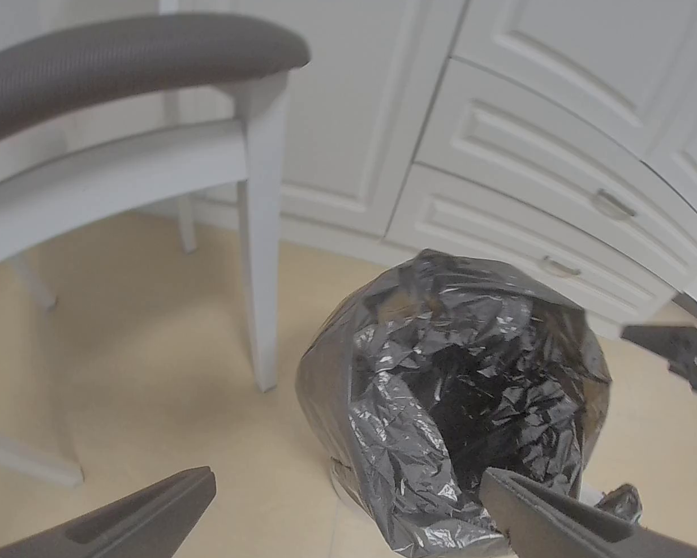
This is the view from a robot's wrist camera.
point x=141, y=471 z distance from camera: 29.8 centimetres
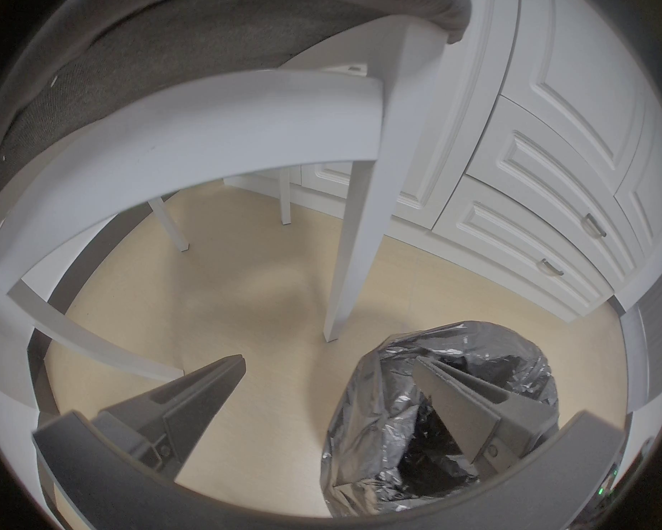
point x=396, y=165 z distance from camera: 9.2 centimetres
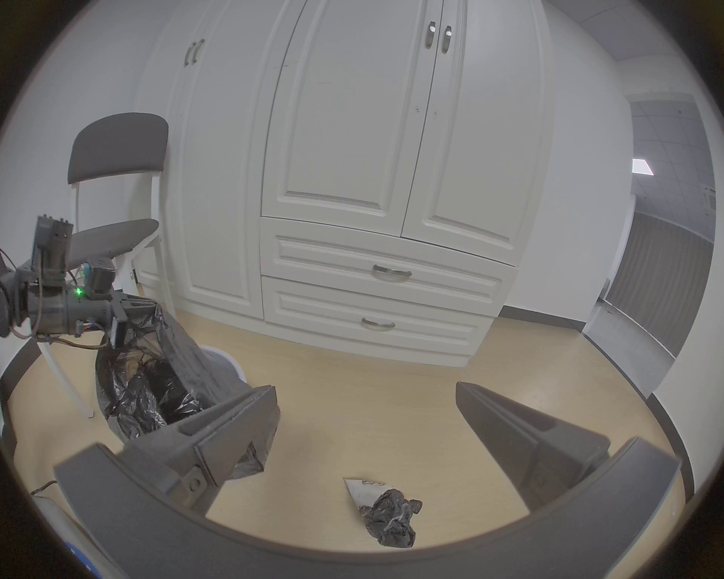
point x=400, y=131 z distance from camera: 39.7 centimetres
